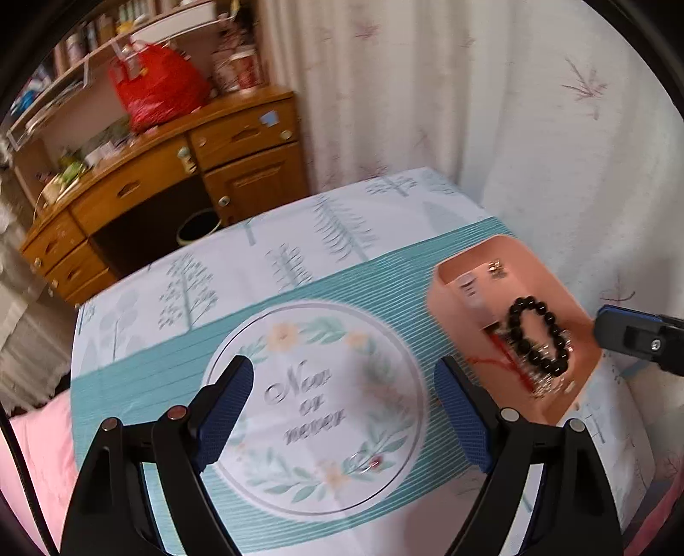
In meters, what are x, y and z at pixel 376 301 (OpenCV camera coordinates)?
(0.035, 0.011, 0.257)

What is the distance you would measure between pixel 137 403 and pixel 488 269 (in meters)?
0.42

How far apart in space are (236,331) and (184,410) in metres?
0.18

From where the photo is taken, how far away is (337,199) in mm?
357

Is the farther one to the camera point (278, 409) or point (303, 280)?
point (303, 280)

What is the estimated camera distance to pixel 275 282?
0.28m

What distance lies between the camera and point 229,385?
86 mm

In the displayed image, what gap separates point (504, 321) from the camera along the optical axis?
0.23m

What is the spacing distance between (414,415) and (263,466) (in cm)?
13.0

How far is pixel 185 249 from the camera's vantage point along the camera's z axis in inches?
12.63

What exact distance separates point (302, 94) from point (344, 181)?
33.3 centimetres

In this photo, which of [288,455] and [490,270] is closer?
[288,455]

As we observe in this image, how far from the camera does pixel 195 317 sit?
0.26m

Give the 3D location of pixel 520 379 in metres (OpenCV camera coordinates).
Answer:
(0.132, 0.066, 0.152)

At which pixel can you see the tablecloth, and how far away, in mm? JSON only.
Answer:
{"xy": [299, 308], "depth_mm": 257}

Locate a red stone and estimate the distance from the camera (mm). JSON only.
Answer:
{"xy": [363, 462], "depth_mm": 171}

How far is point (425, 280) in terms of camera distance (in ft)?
0.88

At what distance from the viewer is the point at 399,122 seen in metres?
0.45

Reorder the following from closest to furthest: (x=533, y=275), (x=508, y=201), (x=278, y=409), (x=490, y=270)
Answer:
1. (x=278, y=409)
2. (x=533, y=275)
3. (x=490, y=270)
4. (x=508, y=201)
